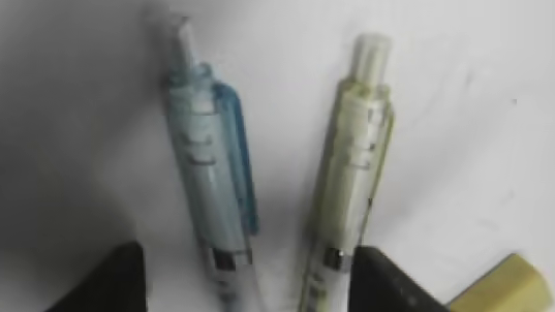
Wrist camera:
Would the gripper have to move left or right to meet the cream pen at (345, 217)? right
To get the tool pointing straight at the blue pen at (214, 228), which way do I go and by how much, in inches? left: 0.3, then up: 0.6
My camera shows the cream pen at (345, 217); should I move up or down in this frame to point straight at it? up
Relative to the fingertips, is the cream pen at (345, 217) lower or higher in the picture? higher
